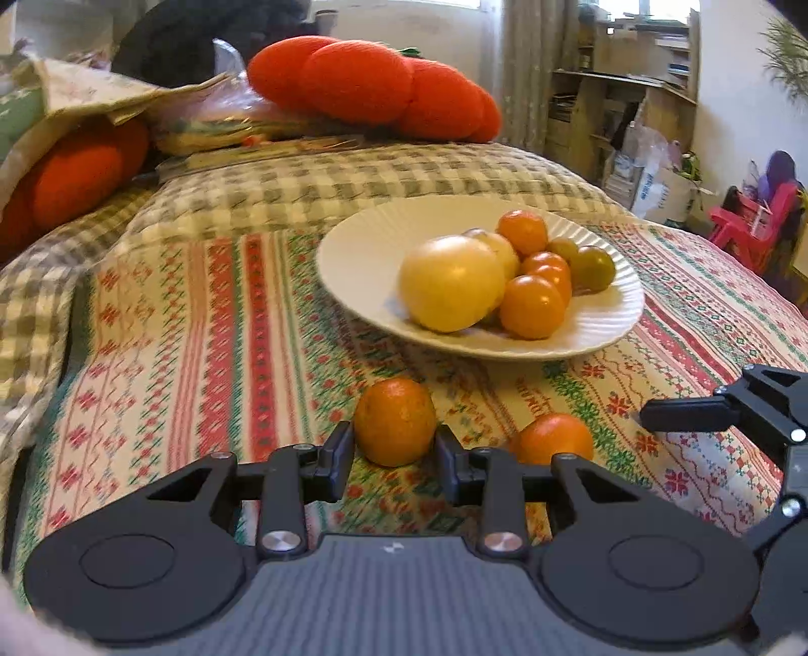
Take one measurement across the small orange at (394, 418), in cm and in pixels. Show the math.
Actual size ≈ 3.7 cm
Endpoints: (388, 378), (402, 466)
Size in the image = √((402 − 388)² + (466 − 378)²) = 89 px
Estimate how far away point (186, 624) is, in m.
0.036
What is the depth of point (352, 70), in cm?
33.3
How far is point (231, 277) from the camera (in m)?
0.272
